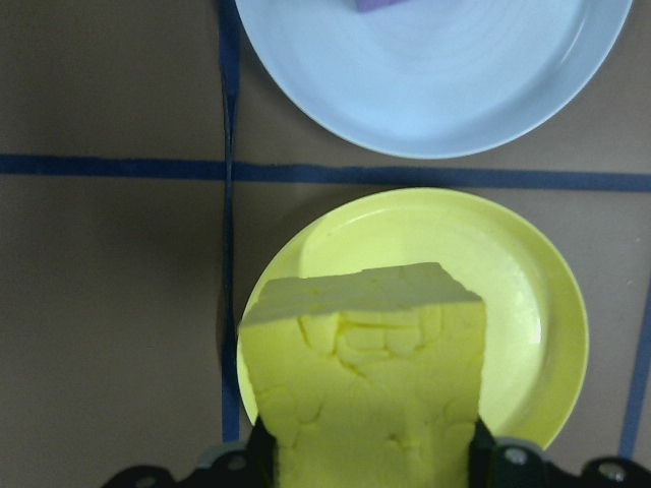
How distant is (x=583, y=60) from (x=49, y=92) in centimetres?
26.6

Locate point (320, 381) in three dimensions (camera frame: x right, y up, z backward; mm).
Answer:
(-2, -36, -121)

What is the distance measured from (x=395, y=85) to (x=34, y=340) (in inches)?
9.60

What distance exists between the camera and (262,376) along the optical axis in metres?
0.12

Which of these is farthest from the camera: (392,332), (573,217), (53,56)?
(573,217)

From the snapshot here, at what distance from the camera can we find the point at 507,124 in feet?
0.79

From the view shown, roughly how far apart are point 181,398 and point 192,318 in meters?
0.05

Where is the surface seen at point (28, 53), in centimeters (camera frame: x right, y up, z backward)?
(-14.8, 9.3, -22.9)

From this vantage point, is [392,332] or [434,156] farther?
[434,156]

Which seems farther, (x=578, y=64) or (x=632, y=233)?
(x=632, y=233)

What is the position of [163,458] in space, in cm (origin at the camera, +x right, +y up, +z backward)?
(-10.1, -13.0, -28.4)

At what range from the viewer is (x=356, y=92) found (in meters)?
0.24

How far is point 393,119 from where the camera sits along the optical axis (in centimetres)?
24.4

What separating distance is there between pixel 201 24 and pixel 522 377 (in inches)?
10.26

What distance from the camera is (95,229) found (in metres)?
0.25

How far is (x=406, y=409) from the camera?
12.3 cm

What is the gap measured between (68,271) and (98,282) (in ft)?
0.06

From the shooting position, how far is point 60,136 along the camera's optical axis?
0.781 feet

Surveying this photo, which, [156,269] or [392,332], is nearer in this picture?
[392,332]

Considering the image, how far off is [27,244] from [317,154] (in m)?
0.16

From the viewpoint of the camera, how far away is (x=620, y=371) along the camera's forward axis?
0.948ft

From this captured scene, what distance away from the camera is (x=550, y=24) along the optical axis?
0.23 metres

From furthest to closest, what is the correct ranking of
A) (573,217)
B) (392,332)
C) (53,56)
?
1. (573,217)
2. (53,56)
3. (392,332)
